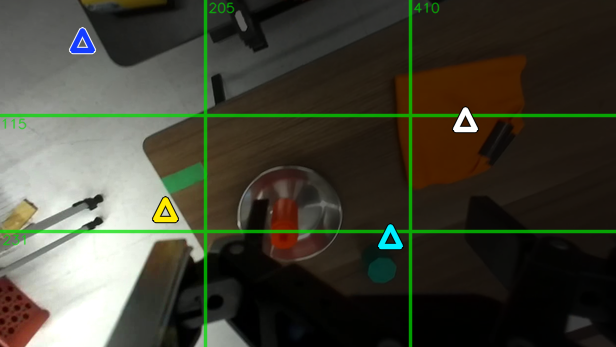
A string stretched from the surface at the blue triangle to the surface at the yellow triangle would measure 574 millimeters.
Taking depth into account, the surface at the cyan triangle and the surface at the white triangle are 189 millimeters apart.
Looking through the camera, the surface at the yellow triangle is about 1246 millimeters away.
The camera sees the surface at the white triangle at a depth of 456 millimeters.
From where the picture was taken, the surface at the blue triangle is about 1063 millimeters away.
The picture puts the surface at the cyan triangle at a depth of 522 millimeters.
